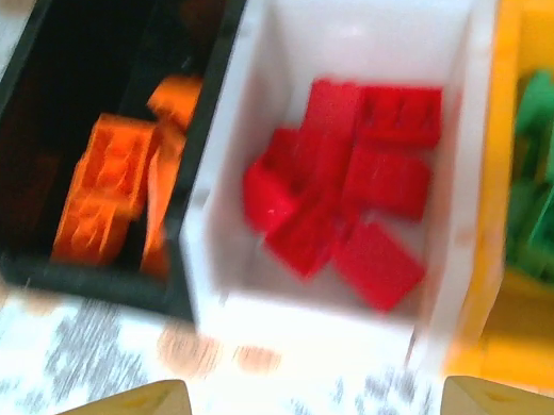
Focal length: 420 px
> Camera's-eye view: which sideways move, right or left, would risk hitting the small orange plastic brick at pixel column 174, row 100?
Left.
> In this frame rotated by 180 degrees, is the small orange plastic brick at pixel column 174, row 100 to the right or left of the red lego at pixel column 370, row 260?
Right.
> If we cropped this photo down to only its left half, would the part of the white bin at pixel column 361, row 32 still be in it?
No.
